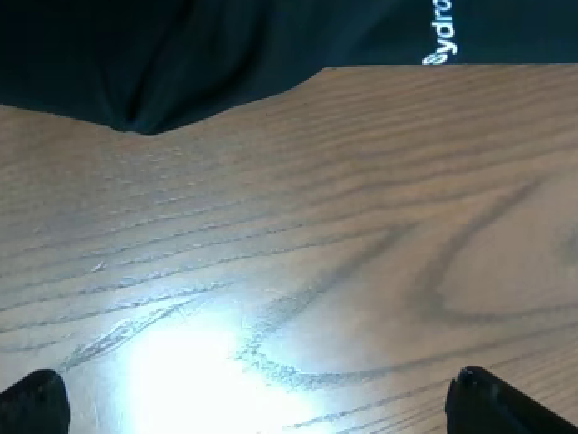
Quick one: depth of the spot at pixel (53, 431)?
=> 9.4 cm
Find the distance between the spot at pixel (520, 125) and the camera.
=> 28.9 cm
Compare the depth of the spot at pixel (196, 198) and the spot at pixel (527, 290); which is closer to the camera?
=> the spot at pixel (196, 198)
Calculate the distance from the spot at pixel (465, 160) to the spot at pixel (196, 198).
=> 14.0 cm
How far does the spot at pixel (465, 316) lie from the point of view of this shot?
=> 29.4 cm
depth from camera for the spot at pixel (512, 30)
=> 26.9 cm
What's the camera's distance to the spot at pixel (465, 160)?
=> 28.1 cm
